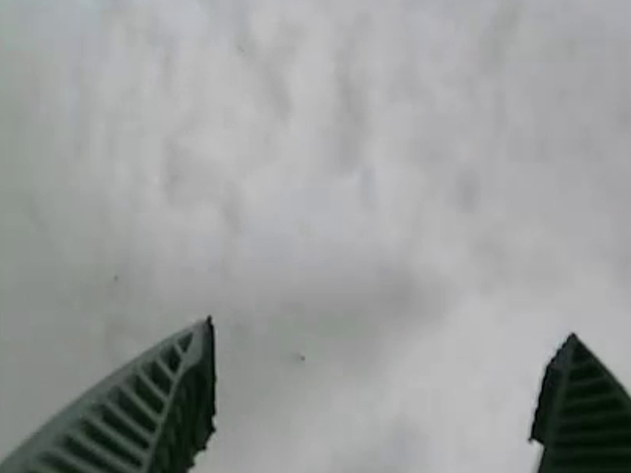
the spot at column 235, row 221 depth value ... 14.9 centimetres
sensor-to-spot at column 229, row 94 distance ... 15.0 centimetres
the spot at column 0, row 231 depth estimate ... 15.3 centimetres
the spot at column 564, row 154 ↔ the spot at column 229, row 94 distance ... 6.8 centimetres
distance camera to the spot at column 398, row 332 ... 14.6 centimetres
